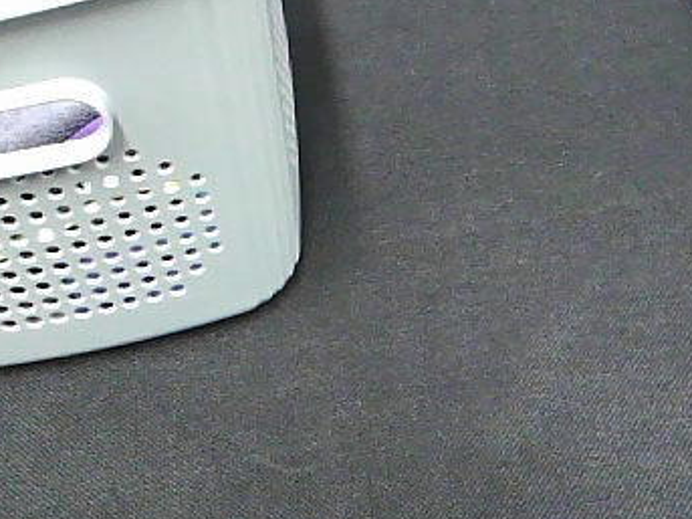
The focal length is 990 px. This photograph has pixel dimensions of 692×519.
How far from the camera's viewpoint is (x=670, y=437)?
15.26 inches

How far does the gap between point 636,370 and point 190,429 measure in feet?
0.605

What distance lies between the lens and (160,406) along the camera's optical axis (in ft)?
1.367

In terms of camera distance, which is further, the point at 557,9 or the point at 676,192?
the point at 557,9

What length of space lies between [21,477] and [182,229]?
0.121 meters

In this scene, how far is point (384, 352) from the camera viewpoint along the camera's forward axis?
42.4 cm

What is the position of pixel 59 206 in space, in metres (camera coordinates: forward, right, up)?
(0.358, -0.103, 0.019)

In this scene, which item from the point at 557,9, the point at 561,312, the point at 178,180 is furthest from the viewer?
the point at 557,9

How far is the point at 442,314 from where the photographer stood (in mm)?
435

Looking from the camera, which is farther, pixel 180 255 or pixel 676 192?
pixel 676 192

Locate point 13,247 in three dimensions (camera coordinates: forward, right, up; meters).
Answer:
(0.371, -0.124, 0.004)

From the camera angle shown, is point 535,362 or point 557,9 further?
point 557,9

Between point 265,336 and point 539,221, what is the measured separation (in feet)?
0.458

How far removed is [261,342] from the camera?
0.433 metres

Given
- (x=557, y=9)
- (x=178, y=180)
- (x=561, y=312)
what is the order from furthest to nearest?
(x=557, y=9), (x=561, y=312), (x=178, y=180)

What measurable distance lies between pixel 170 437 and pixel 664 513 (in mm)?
195

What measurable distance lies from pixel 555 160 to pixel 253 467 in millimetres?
214

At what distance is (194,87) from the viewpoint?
1.092 ft

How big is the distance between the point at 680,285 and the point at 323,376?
0.525 feet

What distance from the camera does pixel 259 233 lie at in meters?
0.404

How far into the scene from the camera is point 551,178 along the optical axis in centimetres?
48.3

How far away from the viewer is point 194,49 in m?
0.321

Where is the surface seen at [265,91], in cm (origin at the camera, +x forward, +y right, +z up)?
(35.7, -2.9, 6.0)
